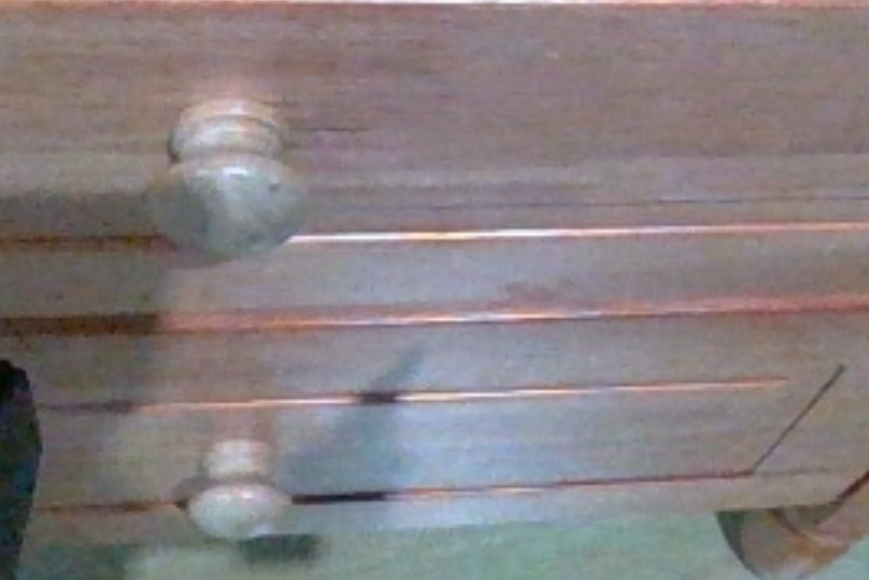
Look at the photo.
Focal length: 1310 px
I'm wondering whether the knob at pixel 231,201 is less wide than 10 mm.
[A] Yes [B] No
B
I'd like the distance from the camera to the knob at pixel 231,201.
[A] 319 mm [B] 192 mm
B
